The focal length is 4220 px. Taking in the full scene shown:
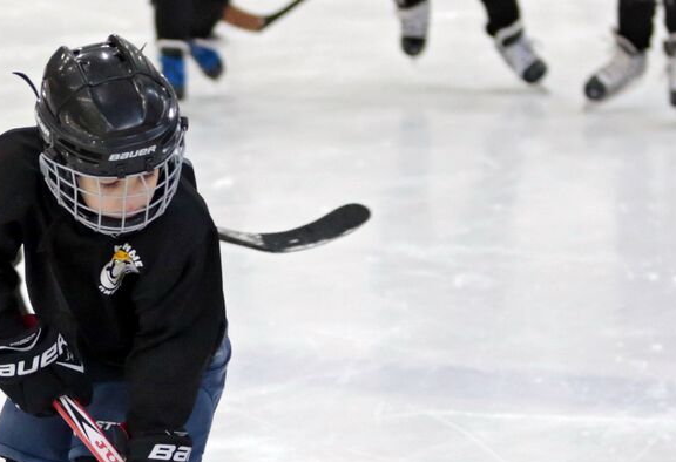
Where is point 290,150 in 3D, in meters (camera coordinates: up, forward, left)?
(0.18, 9.52, 0.11)

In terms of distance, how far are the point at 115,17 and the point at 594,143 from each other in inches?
98.8

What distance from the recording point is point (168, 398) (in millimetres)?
4421

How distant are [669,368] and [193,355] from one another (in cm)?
251

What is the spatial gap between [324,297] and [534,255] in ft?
1.99

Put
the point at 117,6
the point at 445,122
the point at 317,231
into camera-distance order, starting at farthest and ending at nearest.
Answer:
the point at 117,6, the point at 445,122, the point at 317,231

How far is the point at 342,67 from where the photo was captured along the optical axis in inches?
436

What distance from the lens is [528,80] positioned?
10450 millimetres

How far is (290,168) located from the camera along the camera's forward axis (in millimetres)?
9239

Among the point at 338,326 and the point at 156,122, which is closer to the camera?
the point at 156,122

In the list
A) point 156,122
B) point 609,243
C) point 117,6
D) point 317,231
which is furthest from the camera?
point 117,6

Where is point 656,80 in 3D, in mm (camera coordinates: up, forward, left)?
(381, 10712, -805)

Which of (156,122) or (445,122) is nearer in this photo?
(156,122)

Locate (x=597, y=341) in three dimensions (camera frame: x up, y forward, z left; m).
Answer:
(-0.19, 7.14, -0.44)

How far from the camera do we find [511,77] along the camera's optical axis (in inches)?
430

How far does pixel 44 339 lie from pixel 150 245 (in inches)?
7.6

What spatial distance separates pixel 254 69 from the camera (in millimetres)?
11052

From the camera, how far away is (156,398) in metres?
4.42

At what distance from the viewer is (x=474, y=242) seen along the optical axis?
8210 mm

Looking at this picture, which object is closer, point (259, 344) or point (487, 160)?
point (259, 344)

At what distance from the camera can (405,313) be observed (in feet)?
24.4

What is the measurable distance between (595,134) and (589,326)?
2532 millimetres

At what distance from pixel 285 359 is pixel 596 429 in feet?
2.64
